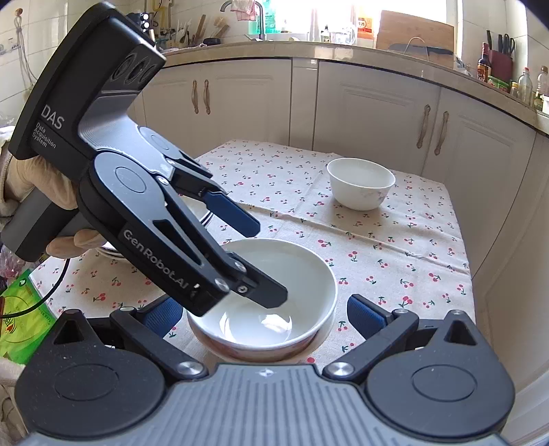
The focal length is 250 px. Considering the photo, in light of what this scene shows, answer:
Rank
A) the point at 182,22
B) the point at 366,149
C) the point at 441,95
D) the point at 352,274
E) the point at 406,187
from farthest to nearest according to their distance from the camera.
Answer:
the point at 182,22
the point at 366,149
the point at 441,95
the point at 406,187
the point at 352,274

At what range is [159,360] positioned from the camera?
0.058 m

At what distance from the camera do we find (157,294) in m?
0.251

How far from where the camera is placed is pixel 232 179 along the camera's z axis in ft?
1.523

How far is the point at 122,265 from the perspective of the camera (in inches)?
11.24

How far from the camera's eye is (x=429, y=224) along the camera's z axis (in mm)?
343

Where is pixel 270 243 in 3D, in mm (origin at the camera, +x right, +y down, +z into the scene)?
(4, 6, 192)

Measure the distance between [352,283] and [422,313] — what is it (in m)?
0.085

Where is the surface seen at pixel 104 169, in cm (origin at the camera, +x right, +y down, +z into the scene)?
(-6.5, -2.6, 8.6)

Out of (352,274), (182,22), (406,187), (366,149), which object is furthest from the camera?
(182,22)

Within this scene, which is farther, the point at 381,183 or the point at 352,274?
the point at 381,183

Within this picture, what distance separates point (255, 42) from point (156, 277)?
81.5 centimetres

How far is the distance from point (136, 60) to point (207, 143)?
0.971 m

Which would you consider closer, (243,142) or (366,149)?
(243,142)

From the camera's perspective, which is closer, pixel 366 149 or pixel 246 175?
pixel 246 175

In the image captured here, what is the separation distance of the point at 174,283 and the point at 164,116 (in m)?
1.148

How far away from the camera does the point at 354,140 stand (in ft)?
2.415

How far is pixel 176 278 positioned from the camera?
0.310 feet

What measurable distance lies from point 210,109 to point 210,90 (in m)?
0.078

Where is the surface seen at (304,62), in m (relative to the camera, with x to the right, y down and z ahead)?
(0.118, -0.533, 0.653)

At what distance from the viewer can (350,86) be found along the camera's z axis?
64.2 centimetres

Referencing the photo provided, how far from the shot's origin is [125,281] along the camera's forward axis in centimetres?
26.4

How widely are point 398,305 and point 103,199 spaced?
0.263 meters
